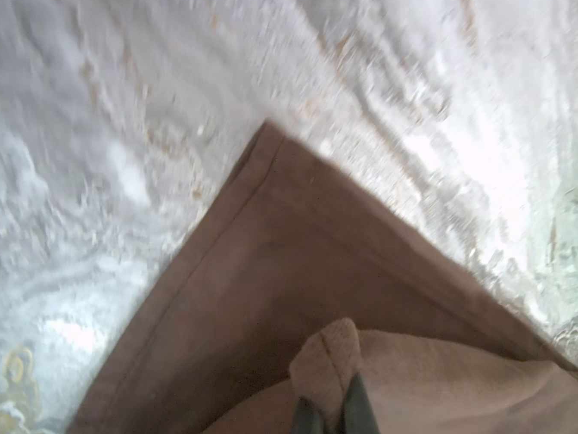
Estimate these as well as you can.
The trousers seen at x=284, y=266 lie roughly 10.2 cm from the fingertips.
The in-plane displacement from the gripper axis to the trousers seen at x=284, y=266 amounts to 2.8 cm to the left and 2.3 cm down.
